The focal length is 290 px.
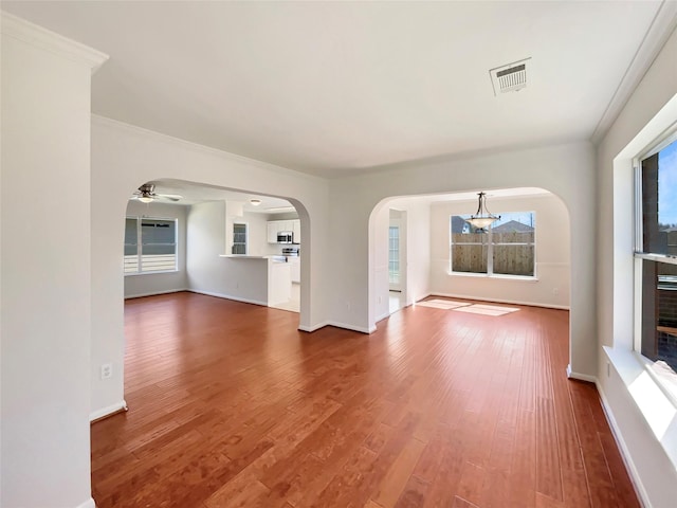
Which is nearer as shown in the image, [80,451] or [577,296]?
[80,451]

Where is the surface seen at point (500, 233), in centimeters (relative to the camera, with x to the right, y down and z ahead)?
(408, -52, 723)

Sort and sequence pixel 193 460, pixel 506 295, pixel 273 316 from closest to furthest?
1. pixel 193 460
2. pixel 273 316
3. pixel 506 295

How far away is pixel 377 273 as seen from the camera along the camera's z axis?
532 cm

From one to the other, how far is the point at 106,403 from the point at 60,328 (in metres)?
1.52

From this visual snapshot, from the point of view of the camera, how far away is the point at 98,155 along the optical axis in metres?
2.45

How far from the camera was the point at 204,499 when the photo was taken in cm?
167

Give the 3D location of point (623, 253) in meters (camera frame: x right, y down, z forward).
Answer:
(2.33, 0.00, 2.35)

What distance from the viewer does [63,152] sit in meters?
1.47

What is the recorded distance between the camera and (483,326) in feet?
16.8

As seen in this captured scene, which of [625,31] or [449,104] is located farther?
[449,104]

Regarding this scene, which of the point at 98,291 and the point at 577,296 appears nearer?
the point at 98,291

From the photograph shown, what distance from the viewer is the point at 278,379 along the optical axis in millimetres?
3141

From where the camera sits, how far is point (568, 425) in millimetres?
2322

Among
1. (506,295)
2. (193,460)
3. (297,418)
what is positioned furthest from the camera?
(506,295)

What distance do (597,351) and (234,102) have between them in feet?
13.6

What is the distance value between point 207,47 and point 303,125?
1.12m

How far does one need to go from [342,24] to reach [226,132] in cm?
178

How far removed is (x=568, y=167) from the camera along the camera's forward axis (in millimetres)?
3121

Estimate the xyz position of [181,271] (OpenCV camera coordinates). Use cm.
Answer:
(-469, 52, 859)

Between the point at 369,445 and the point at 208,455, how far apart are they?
3.75 ft

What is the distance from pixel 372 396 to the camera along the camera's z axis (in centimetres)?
281

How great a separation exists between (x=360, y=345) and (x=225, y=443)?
7.76 ft
